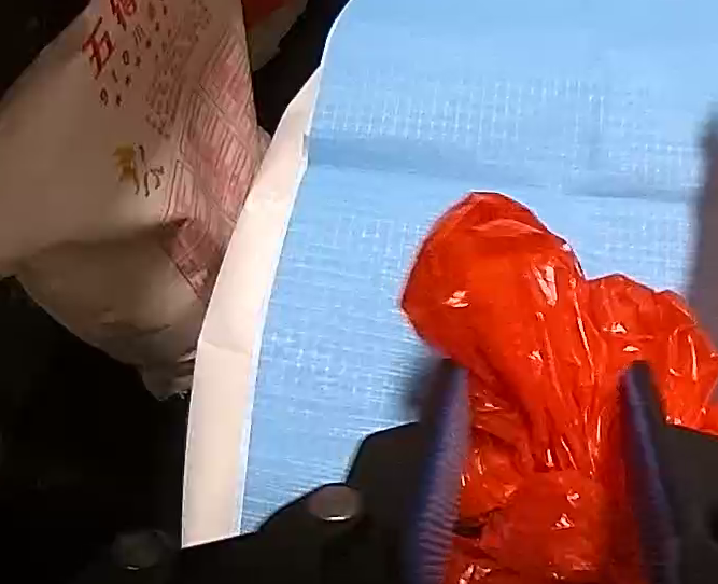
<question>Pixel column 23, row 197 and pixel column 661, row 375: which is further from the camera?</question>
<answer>pixel column 23, row 197</answer>
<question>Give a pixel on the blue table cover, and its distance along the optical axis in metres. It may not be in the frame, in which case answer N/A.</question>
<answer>column 547, row 93, 0.214 m</answer>
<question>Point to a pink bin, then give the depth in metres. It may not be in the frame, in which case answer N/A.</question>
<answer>N/A</answer>
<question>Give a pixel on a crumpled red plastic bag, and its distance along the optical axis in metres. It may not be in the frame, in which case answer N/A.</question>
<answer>column 547, row 373, 0.116 m</answer>
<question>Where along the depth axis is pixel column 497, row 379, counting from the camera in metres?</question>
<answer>0.118</answer>
